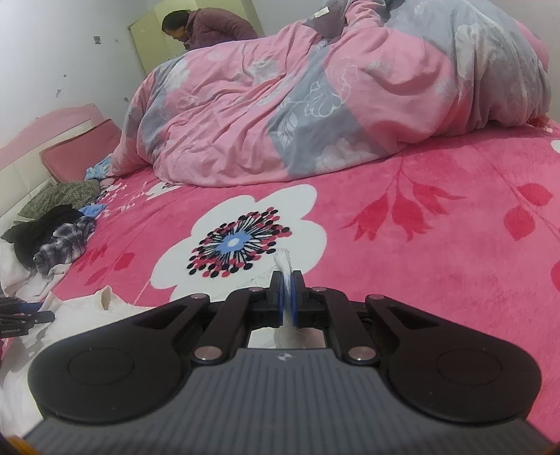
Question: In this picture, how far from the camera is the person near (207, 27) in cm? Don't use digits.
Answer: One hundred eighteen centimetres

Question: Which is farther away in this picture, the pink pillow near (81, 154) or pixel (305, 247)?
Answer: The pink pillow near (81, 154)

Question: Estimate depth: pixel (460, 180). Use cm. Don't use digits.
Answer: Twenty-seven centimetres

Question: Estimate the camera's range to pixel (238, 271). Use cm. Don't use digits.
Answer: Twenty-seven centimetres

Question: For this image, is pixel (173, 236) less than 50 centimetres away from the camera? (yes/no)
Answer: Yes

Question: Which has more distance from the camera: pixel (147, 35) or pixel (145, 284)?
Answer: Pixel (147, 35)

Question: In this picture, how far from the camera is pixel (280, 244) in cm? Don't use digits.
Answer: Twenty-nine centimetres

